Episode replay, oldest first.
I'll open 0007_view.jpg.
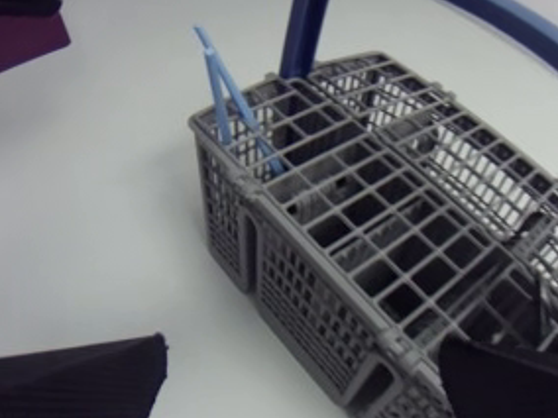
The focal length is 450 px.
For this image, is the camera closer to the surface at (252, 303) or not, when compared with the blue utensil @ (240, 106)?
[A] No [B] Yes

A

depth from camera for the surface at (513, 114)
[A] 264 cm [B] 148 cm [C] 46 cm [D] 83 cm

C

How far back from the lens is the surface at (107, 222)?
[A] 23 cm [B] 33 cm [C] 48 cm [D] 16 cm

B

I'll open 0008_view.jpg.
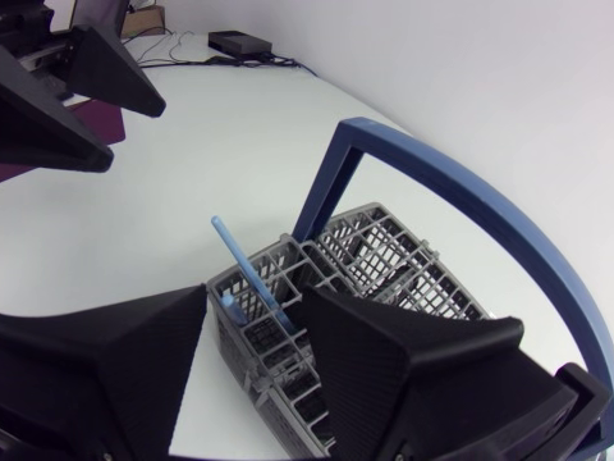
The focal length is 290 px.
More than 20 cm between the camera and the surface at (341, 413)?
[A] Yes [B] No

B

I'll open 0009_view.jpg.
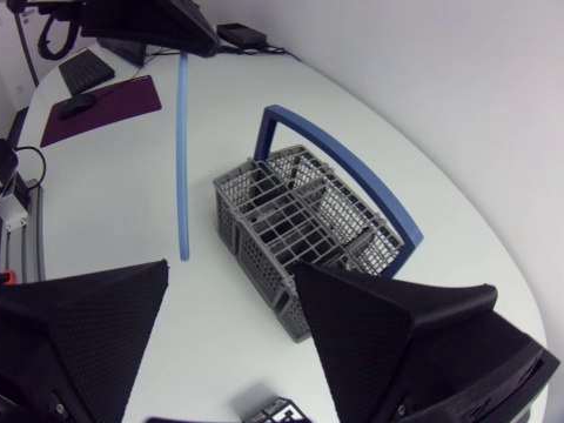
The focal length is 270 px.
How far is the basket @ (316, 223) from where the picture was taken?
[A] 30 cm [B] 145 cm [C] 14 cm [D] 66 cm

A

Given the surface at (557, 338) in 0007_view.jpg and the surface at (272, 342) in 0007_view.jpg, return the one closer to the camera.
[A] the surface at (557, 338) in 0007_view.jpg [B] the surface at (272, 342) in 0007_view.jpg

A

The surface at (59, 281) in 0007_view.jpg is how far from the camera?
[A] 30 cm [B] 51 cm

A

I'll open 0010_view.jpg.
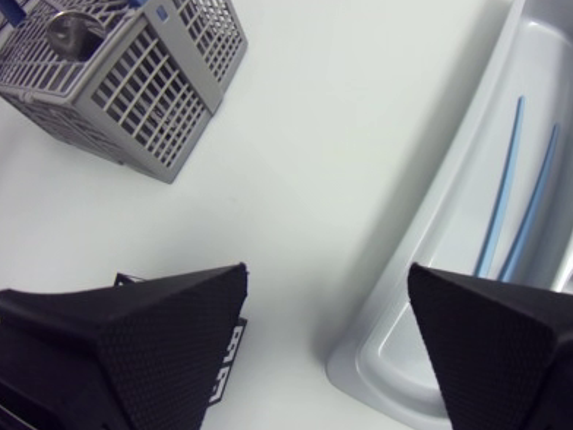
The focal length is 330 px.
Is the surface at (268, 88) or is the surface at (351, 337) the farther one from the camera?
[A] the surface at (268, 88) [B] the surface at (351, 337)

A

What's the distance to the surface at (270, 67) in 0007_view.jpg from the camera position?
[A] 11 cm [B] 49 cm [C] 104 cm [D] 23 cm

B

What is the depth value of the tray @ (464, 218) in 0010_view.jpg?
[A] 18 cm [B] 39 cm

A

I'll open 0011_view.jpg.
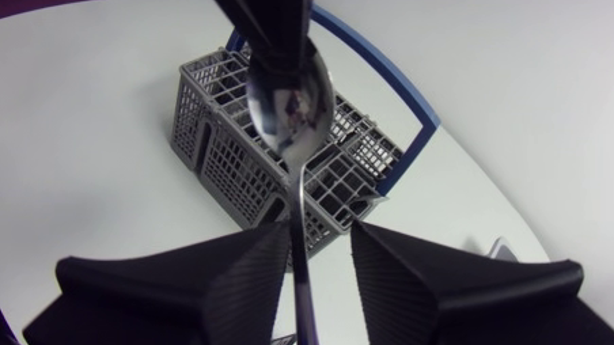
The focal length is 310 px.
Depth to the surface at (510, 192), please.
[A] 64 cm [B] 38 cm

A

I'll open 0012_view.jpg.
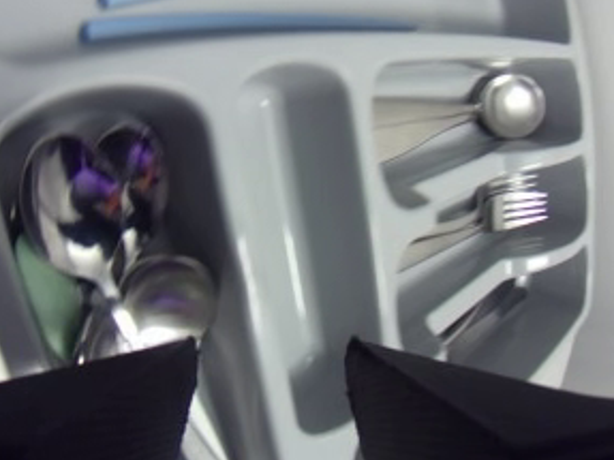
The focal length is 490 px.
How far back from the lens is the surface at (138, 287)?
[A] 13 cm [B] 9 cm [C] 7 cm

A

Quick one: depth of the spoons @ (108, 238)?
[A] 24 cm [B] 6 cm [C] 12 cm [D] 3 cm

C

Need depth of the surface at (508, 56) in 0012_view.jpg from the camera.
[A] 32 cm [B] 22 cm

B

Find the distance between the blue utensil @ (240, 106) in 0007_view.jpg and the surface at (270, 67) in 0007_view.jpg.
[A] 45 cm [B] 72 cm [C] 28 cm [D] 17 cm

C

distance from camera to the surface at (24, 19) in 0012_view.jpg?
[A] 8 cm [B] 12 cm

B

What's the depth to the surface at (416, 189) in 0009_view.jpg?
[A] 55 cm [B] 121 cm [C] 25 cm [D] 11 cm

A

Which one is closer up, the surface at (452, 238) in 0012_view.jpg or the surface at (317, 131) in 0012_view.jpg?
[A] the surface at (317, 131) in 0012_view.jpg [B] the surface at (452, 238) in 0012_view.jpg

A

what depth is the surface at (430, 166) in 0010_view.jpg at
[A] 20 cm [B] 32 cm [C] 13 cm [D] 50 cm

A

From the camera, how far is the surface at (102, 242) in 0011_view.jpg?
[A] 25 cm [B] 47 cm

A

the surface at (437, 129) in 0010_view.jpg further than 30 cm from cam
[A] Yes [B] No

B

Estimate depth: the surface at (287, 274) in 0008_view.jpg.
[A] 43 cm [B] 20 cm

B

